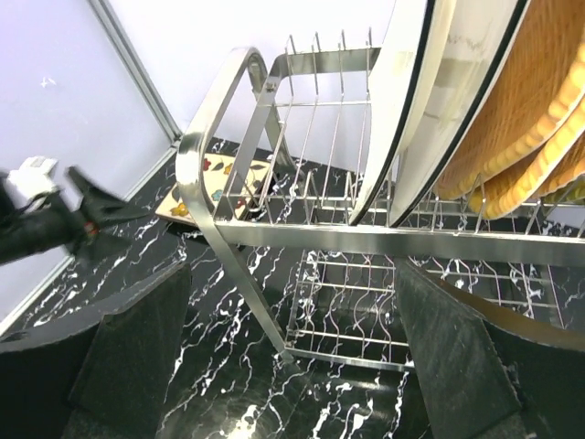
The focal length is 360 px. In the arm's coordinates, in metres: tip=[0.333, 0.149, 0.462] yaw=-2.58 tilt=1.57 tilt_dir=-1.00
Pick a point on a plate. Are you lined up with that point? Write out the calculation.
Plate: at (484, 26)
Spot straight below the gripper: below the image
Error right in the image ~ 0.093 m
Error up in the image ~ 0.080 m
Image right, in the arm's axes = (cos(yaw), sin(yaw)) = (cos(-2.58), sin(-2.58)) = (-0.846, -0.533)
Image up, in the arm's axes = (-sin(yaw), cos(yaw)) = (0.533, -0.846)
Move = error right * image right + error up * image up = 0.093 * (-0.846, -0.533) + 0.080 * (0.533, -0.846) = (-0.036, -0.117) m
New position = tip + move = (0.333, 0.149) + (-0.036, -0.117) = (0.297, 0.032) m
Length of the move = sqrt((-0.036)**2 + (-0.117)**2) = 0.122 m
Lined up (within 0.02 m)? 0.122 >= 0.02, so no
